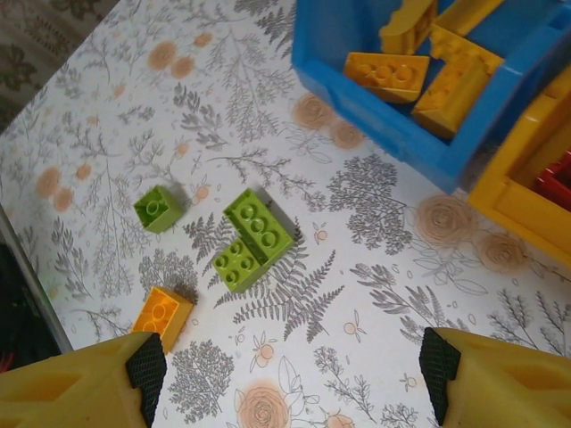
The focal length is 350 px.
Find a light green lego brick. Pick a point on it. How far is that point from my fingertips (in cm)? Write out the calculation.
Where the fingertips would meet: at (292, 346), depth ≈ 9.3 cm
Light green lego brick: at (236, 265), depth ≈ 27.5 cm
Forward = object depth - fingertip depth = 27.5 - 9.3 = 18.2 cm
Right of the fingertips ≈ -4.2 cm
Down from the fingertips ≈ 0.5 cm
Total distance = sqrt(forward^2 + right^2 + down^2) = sqrt(18.2^2 + (-4.2)^2 + 0.5^2) = 18.7 cm
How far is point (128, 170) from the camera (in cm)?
37.3
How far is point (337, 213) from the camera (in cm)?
28.0
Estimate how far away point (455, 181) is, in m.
0.208
